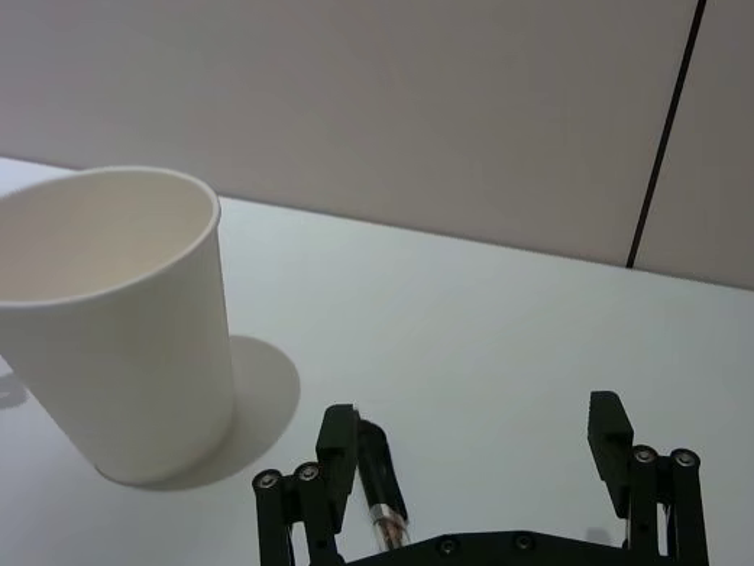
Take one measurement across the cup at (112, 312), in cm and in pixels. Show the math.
Actual size ≈ 13.6 cm
Edges: (102, 168), (125, 483)
Size in the image = √((125 − 102)² + (483 − 168)²) = 316 px
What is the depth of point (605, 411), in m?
0.16
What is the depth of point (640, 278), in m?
0.38
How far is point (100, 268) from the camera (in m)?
0.25
